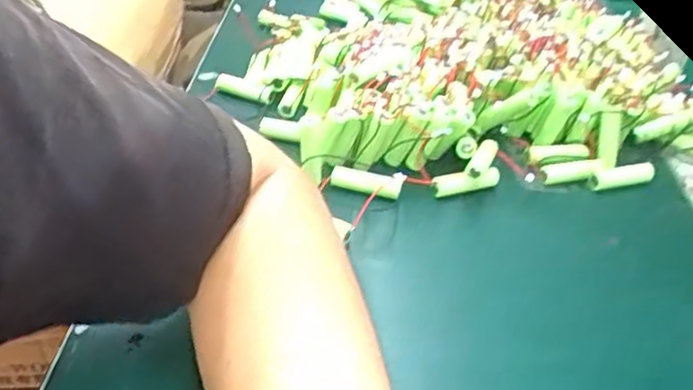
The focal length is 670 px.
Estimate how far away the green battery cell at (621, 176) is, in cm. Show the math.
Edge pixels: (588, 182), (655, 171)
Physical size ≈ 5.2 cm
Size in the image = √((655 − 588)² + (182 − 171)²) = 68 px
Distance = focal length × physical size ÷ size in the image = 670 × 5.2 ÷ 68 = 51.2 cm
